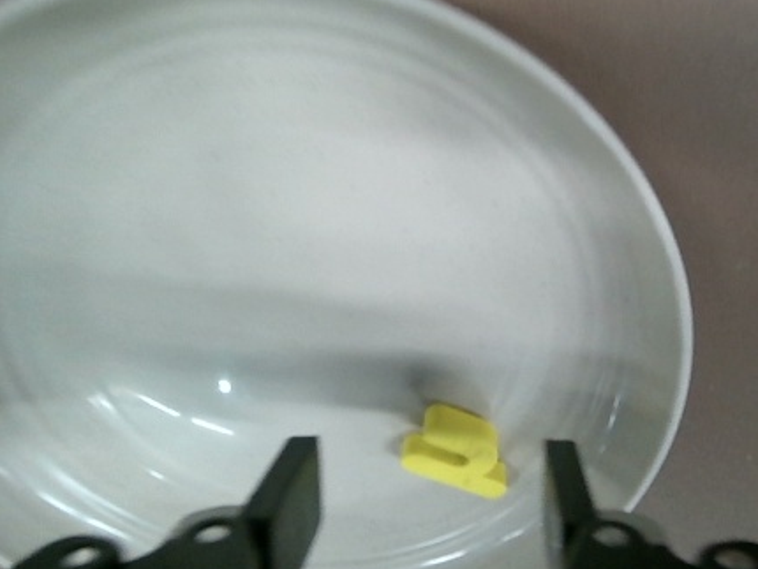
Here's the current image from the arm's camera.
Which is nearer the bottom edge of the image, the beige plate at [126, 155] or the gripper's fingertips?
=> The gripper's fingertips
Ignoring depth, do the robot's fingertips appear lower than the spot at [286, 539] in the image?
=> No
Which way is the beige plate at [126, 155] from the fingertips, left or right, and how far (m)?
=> Left: 0.071 metres
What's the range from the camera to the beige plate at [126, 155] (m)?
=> 0.157 metres
